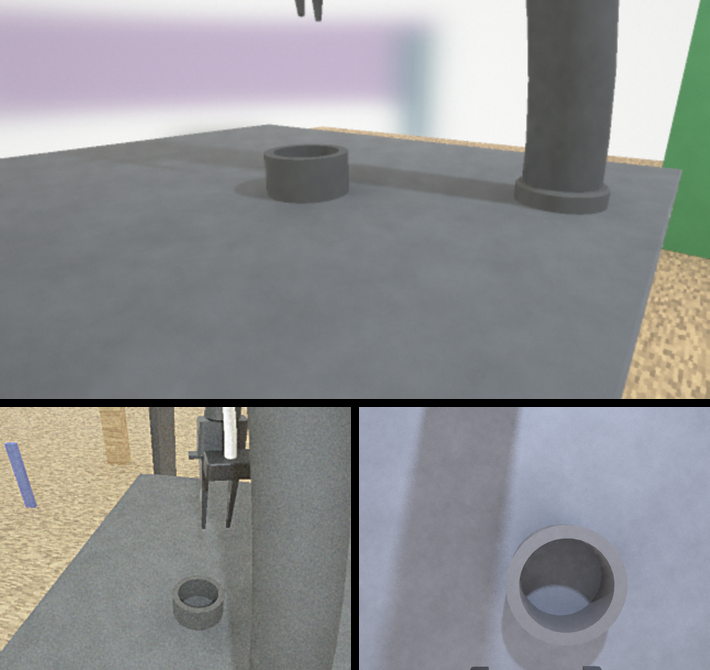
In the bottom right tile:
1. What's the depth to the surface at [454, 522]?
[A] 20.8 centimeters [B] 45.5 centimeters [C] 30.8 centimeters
[C] 30.8 centimeters
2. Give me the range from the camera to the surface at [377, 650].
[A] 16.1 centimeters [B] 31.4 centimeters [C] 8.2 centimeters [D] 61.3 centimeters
[B] 31.4 centimeters
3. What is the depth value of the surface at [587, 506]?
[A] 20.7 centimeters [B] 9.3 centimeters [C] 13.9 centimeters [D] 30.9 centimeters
[D] 30.9 centimeters
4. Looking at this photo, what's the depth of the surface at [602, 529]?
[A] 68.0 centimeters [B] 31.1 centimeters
[B] 31.1 centimeters
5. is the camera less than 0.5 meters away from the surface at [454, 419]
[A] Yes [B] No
[A] Yes
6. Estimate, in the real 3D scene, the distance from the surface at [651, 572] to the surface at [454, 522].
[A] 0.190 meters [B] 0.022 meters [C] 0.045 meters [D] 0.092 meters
[A] 0.190 meters
